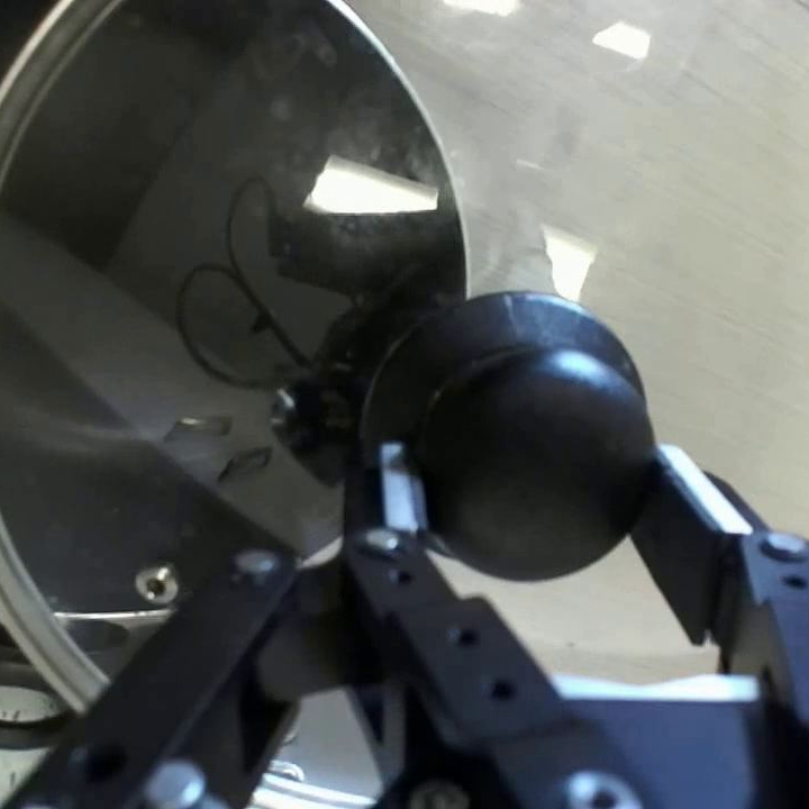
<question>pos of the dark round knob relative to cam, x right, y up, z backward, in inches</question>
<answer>(1.1, -0.2, -5.7)</answer>
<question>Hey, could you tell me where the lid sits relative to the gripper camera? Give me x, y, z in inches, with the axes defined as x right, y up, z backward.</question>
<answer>(-1.0, 2.2, -7.7)</answer>
